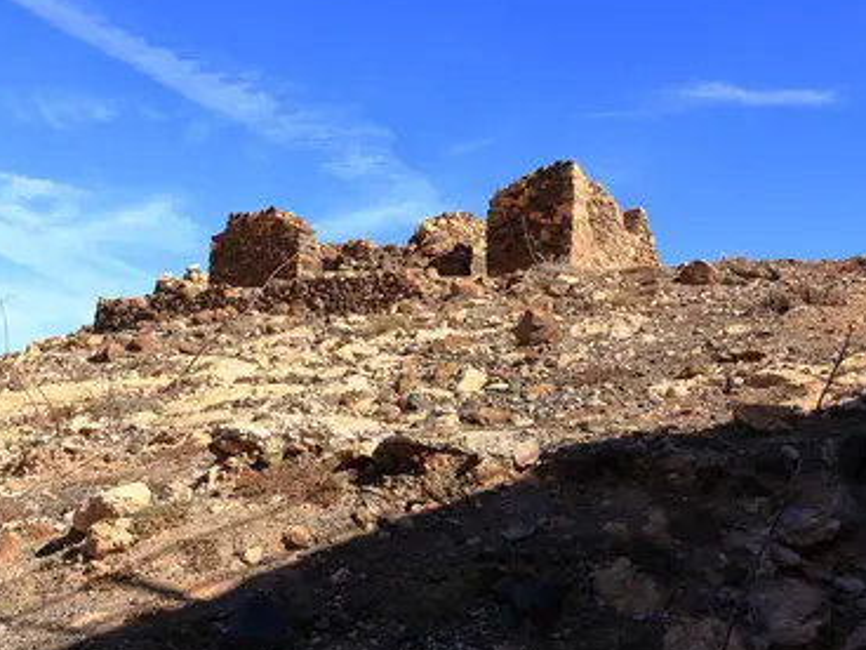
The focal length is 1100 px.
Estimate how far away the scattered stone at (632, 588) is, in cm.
468.8
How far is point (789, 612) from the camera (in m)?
4.377
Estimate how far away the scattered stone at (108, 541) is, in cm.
604.3
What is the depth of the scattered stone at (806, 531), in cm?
479.3
